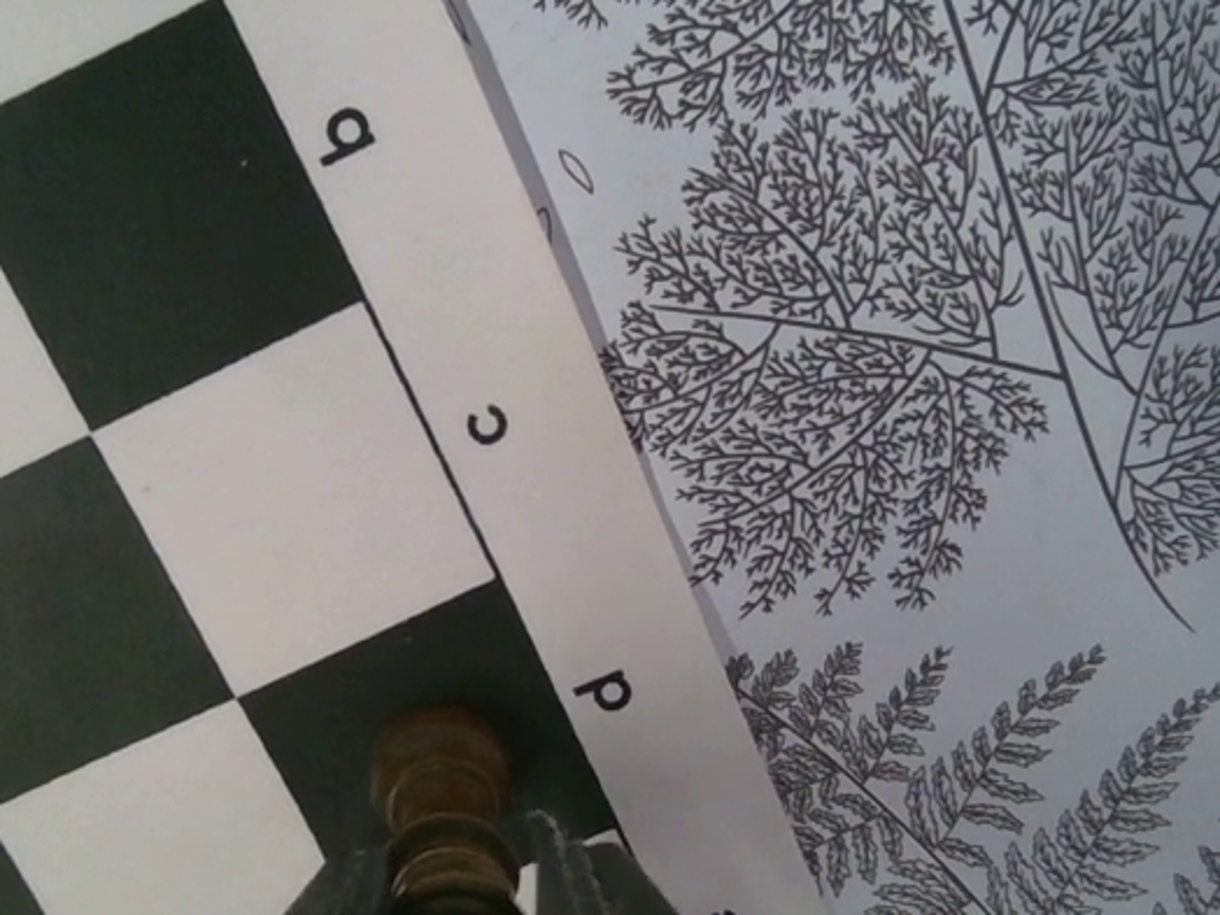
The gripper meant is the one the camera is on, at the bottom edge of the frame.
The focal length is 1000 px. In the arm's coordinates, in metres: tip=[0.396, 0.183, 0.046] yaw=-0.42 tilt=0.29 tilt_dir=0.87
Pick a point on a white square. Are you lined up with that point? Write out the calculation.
White square: at (278, 471)
Spot straight below the gripper: (485, 904)
Gap right in the image ≈ -0.022 m
Gap up in the image ≈ 0.039 m
Image right, in the arm's axes = (cos(yaw), sin(yaw)) = (cos(-0.42), sin(-0.42)) = (0.913, -0.408)
Image up, in the arm's axes = (-sin(yaw), cos(yaw)) = (0.408, 0.913)
Move = gap right * image right + gap up * image up = -0.022 * (0.913, -0.408) + 0.039 * (0.408, 0.913) = (-0.004, 0.045) m
Goal = tip + move = (0.396, 0.183) + (-0.004, 0.045) = (0.392, 0.228) m
Distance to move = sqrt((-0.004)^2 + 0.045^2) = 0.045 m
Lined up (within 0.02 m)? 0.045 >= 0.02, so no
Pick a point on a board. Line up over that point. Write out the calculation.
Board: at (52, 457)
Spot straight below the gripper: (485, 904)
Gap right in the image ≈ -0.049 m
Gap up in the image ≈ 0.041 m
Image right, in the arm's axes = (cos(yaw), sin(yaw)) = (cos(-0.42), sin(-0.42)) = (0.913, -0.408)
Image up, in the arm's axes = (-sin(yaw), cos(yaw)) = (0.408, 0.913)
Move = gap right * image right + gap up * image up = -0.049 * (0.913, -0.408) + 0.041 * (0.408, 0.913) = (-0.028, 0.057) m
Goal = tip + move = (0.396, 0.183) + (-0.028, 0.057) = (0.368, 0.240) m
Distance to move = sqrt((-0.028)^2 + 0.057^2) = 0.064 m
Lined up before moving (within 0.02 m)? 0.064 >= 0.02, so no
